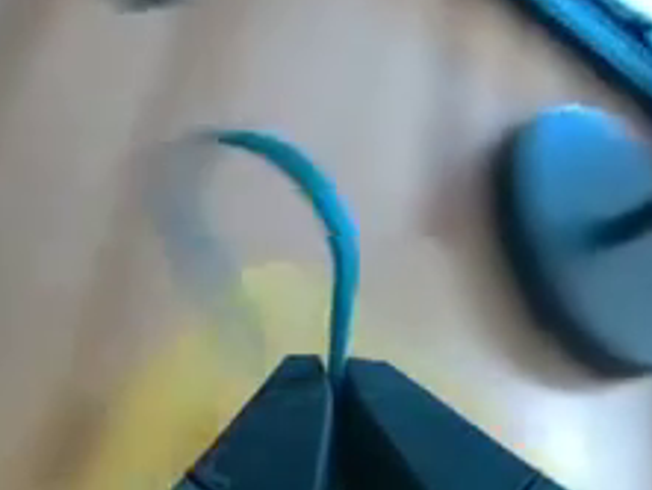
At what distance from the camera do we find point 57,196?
33.6 cm

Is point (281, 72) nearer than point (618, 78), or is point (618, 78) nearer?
point (281, 72)

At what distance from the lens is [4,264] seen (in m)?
0.31

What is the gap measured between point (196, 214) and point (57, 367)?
8.9 cm

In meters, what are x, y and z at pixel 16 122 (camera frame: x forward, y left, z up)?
(0.336, 0.110, 0.044)

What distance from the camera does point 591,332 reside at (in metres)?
0.48

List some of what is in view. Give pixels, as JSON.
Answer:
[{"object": "blue rubber band", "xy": [320, 196]}]

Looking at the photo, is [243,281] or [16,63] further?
[243,281]

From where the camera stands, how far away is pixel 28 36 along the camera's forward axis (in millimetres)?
353

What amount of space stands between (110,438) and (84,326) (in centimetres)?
3.9

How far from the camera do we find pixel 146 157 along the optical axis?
36.8cm

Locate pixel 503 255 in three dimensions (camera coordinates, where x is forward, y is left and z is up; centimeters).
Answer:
(49.1, -8.8, -0.5)

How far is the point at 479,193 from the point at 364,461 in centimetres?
41.7

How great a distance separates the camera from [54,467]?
0.976 ft

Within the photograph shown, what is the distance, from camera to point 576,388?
489 mm

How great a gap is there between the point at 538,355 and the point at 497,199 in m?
0.08

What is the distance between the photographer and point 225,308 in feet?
1.20

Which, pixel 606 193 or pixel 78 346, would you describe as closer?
pixel 78 346
